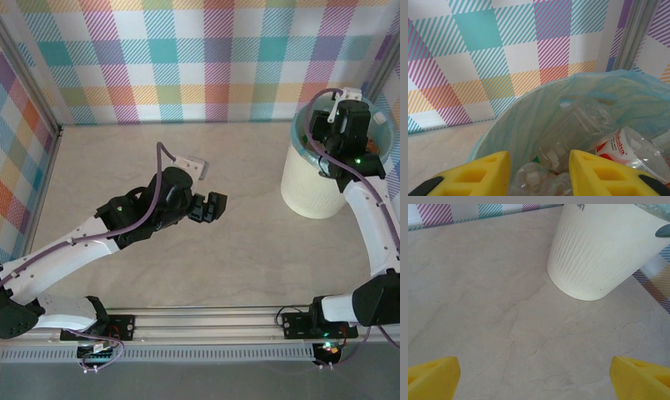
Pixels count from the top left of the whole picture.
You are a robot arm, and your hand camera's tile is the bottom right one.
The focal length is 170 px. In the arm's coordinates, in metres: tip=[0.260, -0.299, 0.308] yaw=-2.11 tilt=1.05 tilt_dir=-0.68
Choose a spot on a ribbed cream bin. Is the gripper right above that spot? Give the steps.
Ribbed cream bin: at (601, 253)
Spot straight below the gripper: (499, 399)
Error right in the image ≈ 0.166 m
Error up in the image ≈ 0.246 m
Image right, in the arm's axes = (cos(yaw), sin(yaw)) = (cos(-2.11), sin(-2.11)) = (-0.513, -0.858)
Image up, in the arm's axes = (-sin(yaw), cos(yaw)) = (0.858, -0.513)
Move = error right × image right + error up × image up = 0.166 × (-0.513, -0.858) + 0.246 × (0.858, -0.513) = (0.126, -0.269) m
Goal = tip + move = (0.260, -0.299) + (0.126, -0.269) = (0.386, -0.568) m
Length of the move = √(0.126² + (-0.269)²) = 0.297 m
Lined up (within 0.02 m)? 0.297 ≥ 0.02, so no
